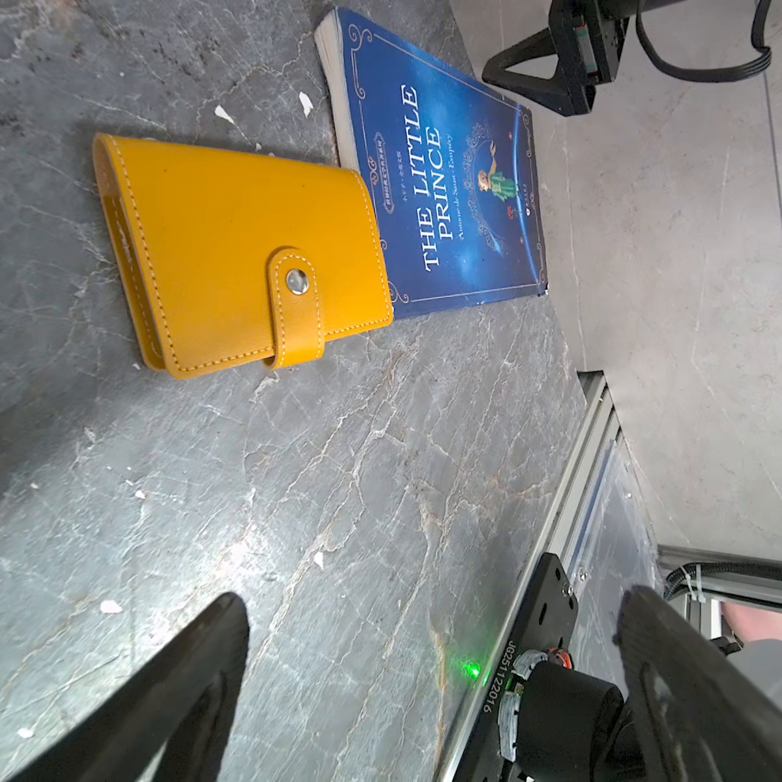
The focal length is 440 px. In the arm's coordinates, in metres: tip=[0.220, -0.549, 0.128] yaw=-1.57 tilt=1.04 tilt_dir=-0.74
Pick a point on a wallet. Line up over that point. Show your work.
Wallet: at (240, 249)
Where the gripper would land: (206, 563)
Error right in the picture: about -0.010 m (measured in the arm's xy plane; from this camera angle, the point appears right of the landing spot)
Error up in the picture: about 0.108 m
Picture right, in the arm's axes = (cos(yaw), sin(yaw)) = (cos(-1.57), sin(-1.57)) = (0.001, -1.000)
Picture up, in the arm's axes = (-sin(yaw), cos(yaw)) = (1.000, 0.001)
Move = error right * picture right + error up * picture up = -0.010 * (0.001, -1.000) + 0.108 * (1.000, 0.001) = (0.108, 0.010) m
Target = tip + move = (0.220, -0.549) + (0.108, 0.010) = (0.328, -0.539) m
Distance to move = sqrt(0.108^2 + 0.010^2) = 0.108 m
Lined up to begin with (within 0.02 m)? 0.108 >= 0.02, so no
